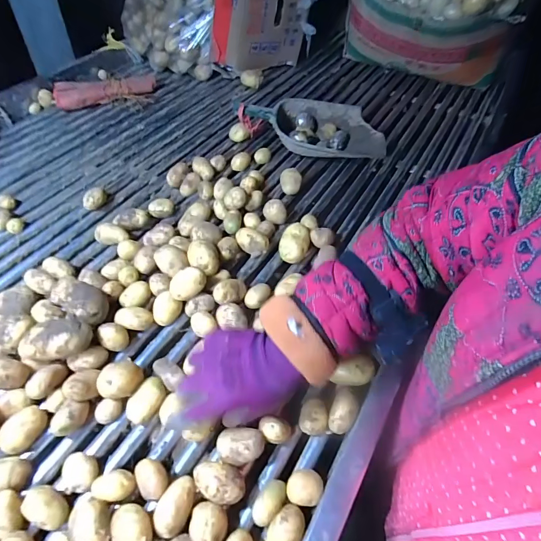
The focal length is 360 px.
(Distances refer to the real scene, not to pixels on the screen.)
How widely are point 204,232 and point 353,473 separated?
1.300 feet

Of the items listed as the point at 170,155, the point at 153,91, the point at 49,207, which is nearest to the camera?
the point at 49,207

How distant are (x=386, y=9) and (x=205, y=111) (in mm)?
499

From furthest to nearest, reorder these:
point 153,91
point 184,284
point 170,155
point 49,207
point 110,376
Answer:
1. point 153,91
2. point 170,155
3. point 49,207
4. point 184,284
5. point 110,376

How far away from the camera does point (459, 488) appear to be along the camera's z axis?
0.25 metres

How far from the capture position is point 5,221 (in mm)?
623

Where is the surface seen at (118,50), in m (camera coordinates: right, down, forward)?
(-0.426, -0.619, 1.007)

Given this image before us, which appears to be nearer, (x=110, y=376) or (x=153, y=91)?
(x=110, y=376)

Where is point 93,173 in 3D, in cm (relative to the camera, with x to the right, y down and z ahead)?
(-36.4, -20.0, 74.4)

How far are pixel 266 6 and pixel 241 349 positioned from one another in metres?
0.91

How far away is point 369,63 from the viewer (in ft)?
3.52

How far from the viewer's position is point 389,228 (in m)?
0.36

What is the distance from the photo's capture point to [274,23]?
94.7 centimetres

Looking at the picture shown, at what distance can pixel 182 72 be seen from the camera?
987 mm

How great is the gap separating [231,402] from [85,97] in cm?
84.4

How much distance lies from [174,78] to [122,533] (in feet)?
3.32

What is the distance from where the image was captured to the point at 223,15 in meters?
0.87

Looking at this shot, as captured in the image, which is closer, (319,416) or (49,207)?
(319,416)

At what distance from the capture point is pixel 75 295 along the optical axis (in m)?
0.48

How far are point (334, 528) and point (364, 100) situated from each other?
953mm

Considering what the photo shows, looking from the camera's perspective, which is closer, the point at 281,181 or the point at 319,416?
the point at 319,416

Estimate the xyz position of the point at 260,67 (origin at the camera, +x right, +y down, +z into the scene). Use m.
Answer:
(-0.028, -0.581, 1.024)

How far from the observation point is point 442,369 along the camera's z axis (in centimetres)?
27.7
